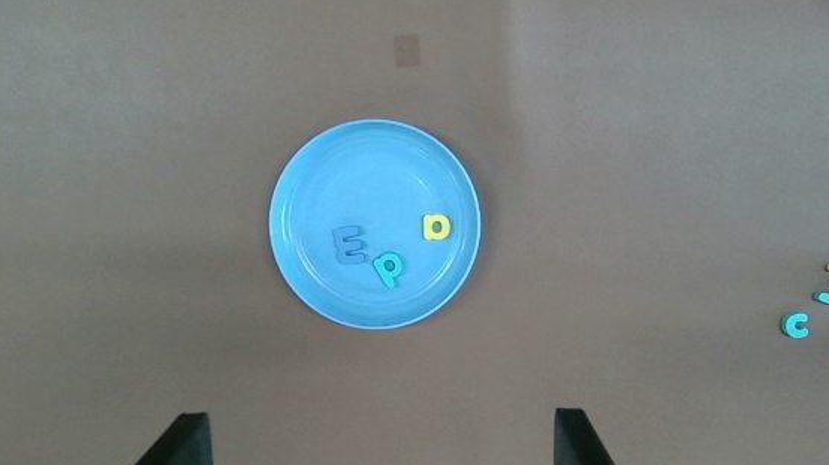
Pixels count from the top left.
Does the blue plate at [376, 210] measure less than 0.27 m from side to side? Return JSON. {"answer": true}
